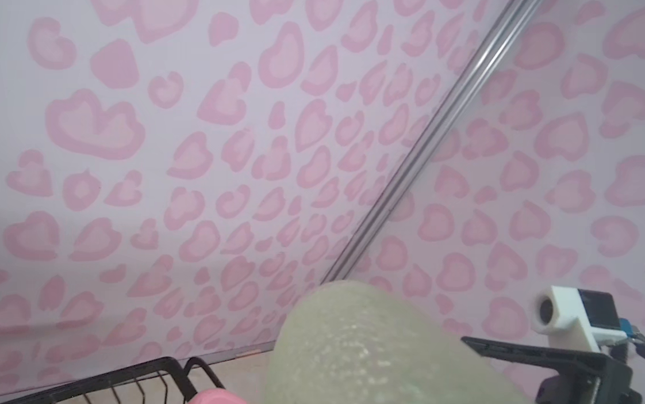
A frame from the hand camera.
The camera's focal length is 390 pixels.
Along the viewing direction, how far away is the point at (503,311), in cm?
74.1 centimetres
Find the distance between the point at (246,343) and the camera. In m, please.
0.821 metres
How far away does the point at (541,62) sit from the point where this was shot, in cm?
76.7 centimetres
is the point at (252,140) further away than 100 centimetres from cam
No
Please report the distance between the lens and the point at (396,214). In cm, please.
86.4 centimetres
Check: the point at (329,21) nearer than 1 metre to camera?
Yes
